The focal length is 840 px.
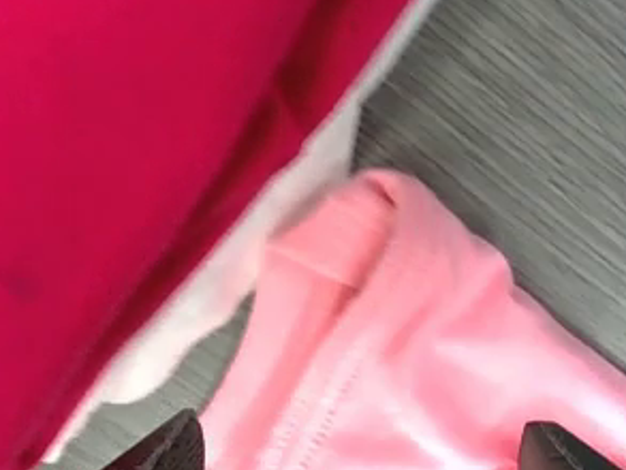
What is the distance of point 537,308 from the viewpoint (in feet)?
0.662

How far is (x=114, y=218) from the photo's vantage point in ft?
0.449

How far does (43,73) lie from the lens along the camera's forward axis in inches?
5.36

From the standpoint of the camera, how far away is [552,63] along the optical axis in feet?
0.640

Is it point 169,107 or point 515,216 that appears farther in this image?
point 515,216

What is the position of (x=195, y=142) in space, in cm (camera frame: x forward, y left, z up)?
(13.4, 1.8, 1.4)

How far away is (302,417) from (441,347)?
0.039 m

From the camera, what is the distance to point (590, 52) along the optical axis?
0.636 ft

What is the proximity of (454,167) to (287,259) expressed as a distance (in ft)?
0.149

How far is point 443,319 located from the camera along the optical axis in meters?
0.192

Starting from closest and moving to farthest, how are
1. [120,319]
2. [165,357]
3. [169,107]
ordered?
1. [169,107]
2. [120,319]
3. [165,357]

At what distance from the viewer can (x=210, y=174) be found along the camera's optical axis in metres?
0.137

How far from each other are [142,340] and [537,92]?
10.6 cm

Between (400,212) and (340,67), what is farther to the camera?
(400,212)

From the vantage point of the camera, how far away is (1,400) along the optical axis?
14.2 cm

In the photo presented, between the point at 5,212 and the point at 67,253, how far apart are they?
0.011m

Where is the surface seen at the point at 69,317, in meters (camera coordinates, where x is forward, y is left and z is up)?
(0.139, 0.039, -0.014)

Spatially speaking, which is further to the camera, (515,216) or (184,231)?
(515,216)

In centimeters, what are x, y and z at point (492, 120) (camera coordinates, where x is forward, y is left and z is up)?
(19.9, -4.2, 2.7)

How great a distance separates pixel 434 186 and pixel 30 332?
10.3cm

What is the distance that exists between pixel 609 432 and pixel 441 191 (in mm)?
76

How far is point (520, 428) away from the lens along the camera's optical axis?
7.82 inches

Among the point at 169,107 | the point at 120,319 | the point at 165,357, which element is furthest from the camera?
the point at 165,357
